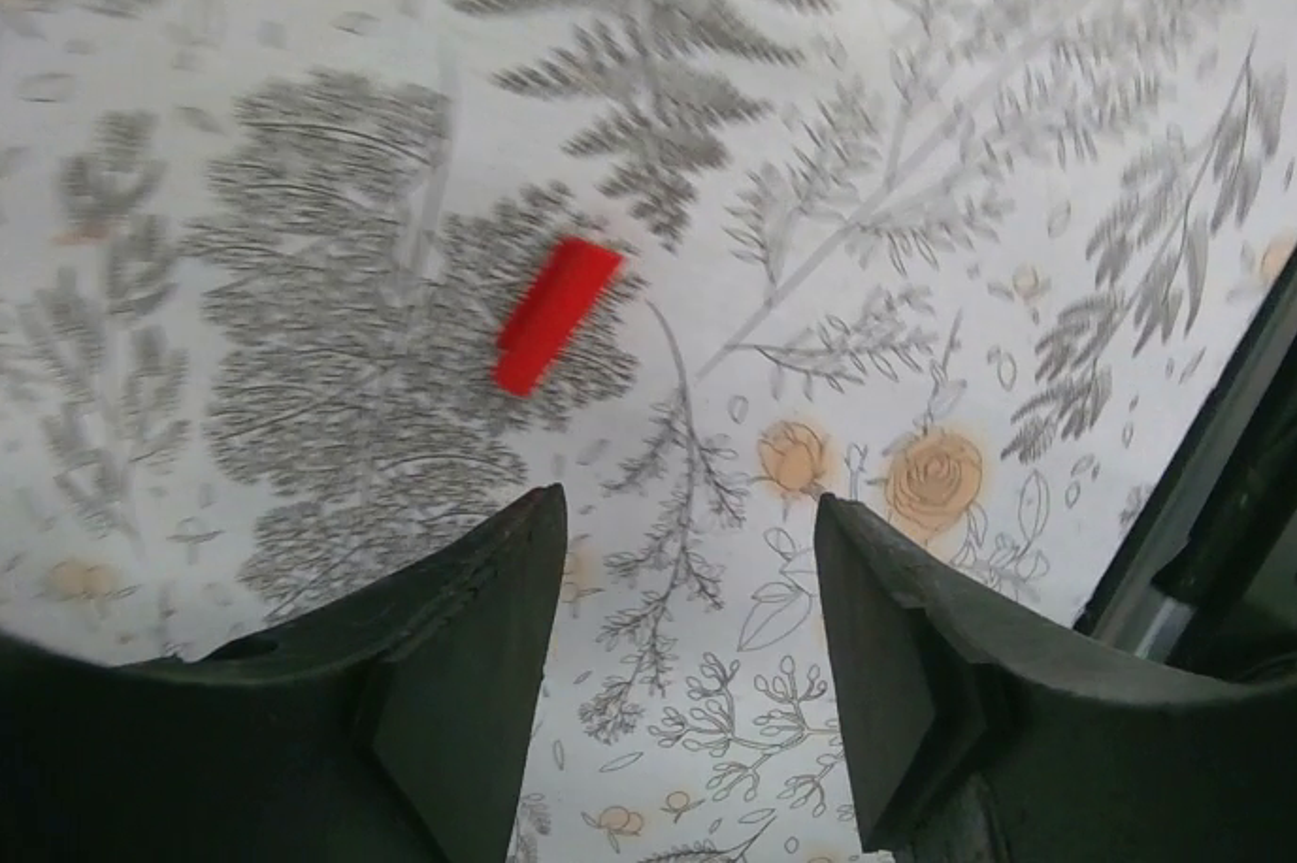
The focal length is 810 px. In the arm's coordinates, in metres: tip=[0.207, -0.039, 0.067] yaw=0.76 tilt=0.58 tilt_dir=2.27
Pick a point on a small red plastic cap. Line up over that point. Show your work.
Small red plastic cap: pixel (557, 313)
Where the gripper would land: (680, 422)
Offset right in the picture ≈ -0.028 m
Offset up in the picture ≈ 0.030 m
Picture right, in the arm's axes = (cos(yaw), sin(yaw)) = (cos(0.76), sin(0.76)) = (0.725, 0.689)
Picture up, in the arm's axes = (-sin(yaw), cos(yaw)) = (-0.689, 0.725)
Move = offset right · picture right + offset up · picture up = -0.028 · (0.725, 0.689) + 0.030 · (-0.689, 0.725) = (-0.041, 0.002) m
Target = tip + move = (0.207, -0.039) + (-0.041, 0.002) = (0.166, -0.037) m
Distance to move = √((-0.041)² + 0.002²) = 0.041 m
Lined up before the move (within 0.02 m)? 0.041 ≥ 0.02, so no
